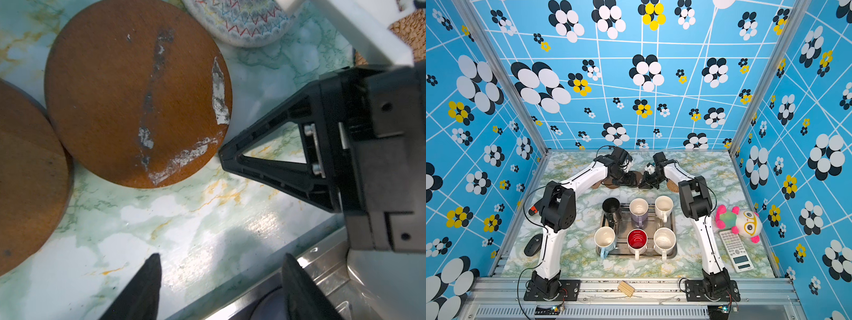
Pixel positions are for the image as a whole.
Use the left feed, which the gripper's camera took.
Tell me the distance from the camera to the rattan at x=412, y=33.
8.4 inches.
Hey, how wide's the scuffed disc at x=137, y=92?
4.2 inches.
i need the depth for the scuffed disc at x=137, y=92
5.1 inches.
